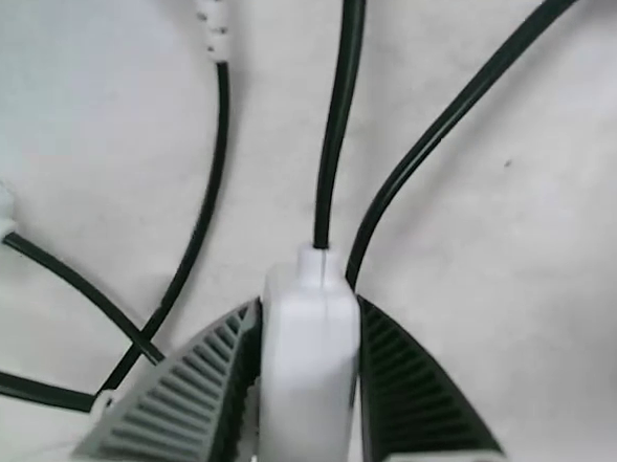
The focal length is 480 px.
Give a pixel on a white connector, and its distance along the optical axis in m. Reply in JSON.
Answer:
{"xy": [304, 395], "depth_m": 0.105}

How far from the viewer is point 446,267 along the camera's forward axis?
14.2 centimetres

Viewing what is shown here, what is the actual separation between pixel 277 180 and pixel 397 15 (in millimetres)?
53

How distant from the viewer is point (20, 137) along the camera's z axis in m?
0.141

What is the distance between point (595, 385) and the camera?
0.155 meters

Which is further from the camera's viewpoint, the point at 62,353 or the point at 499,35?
the point at 62,353

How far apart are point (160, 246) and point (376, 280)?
0.068 meters

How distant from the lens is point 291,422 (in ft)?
0.346

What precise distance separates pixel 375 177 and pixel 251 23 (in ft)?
0.170

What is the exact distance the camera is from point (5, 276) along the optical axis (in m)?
0.157

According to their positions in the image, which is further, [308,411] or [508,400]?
[508,400]

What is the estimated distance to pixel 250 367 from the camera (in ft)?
0.360

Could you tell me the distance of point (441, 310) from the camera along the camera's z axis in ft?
0.483

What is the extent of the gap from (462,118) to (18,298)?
0.502 ft

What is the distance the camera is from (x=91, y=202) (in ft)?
0.469

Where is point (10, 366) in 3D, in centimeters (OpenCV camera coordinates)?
(-10.9, 5.0, 17.2)

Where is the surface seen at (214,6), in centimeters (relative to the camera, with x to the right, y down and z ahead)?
(-2.4, -5.7, 12.1)
